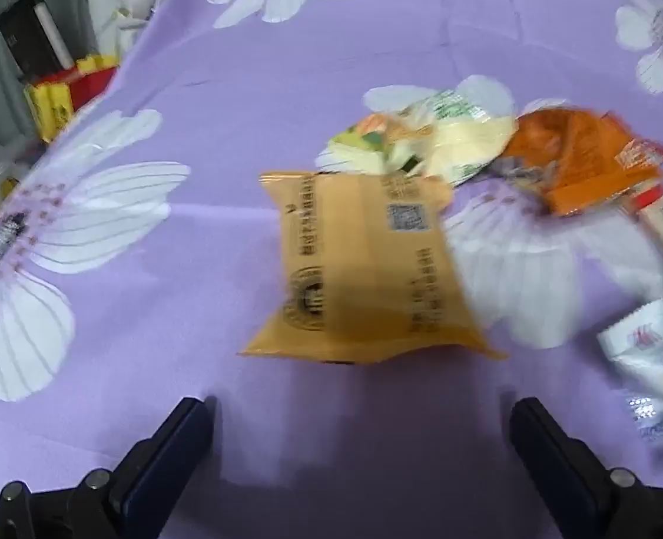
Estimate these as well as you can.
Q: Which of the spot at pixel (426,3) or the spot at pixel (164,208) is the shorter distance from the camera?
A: spot at pixel (164,208)
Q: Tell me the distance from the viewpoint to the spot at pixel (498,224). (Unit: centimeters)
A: 12.0
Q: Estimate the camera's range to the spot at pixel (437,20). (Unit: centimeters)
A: 22.8
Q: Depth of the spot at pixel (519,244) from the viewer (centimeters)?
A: 11.5
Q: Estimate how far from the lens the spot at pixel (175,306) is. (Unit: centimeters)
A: 10.3
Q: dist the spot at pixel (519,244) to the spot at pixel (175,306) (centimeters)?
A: 11.6
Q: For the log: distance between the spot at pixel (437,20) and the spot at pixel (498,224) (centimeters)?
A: 21.3
